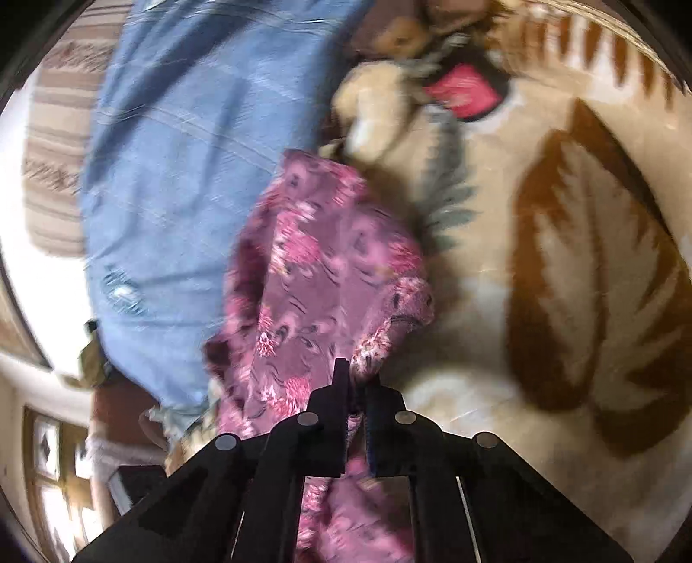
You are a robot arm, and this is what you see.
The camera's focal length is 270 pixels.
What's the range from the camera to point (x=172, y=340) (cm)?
49.2 centimetres.

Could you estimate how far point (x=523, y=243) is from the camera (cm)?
9.6 centimetres.

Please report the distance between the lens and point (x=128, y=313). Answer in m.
0.451 metres.

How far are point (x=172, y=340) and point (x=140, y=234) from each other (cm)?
26.3 centimetres.

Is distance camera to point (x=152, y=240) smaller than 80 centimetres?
Yes.

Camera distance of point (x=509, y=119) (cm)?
10.7 centimetres.

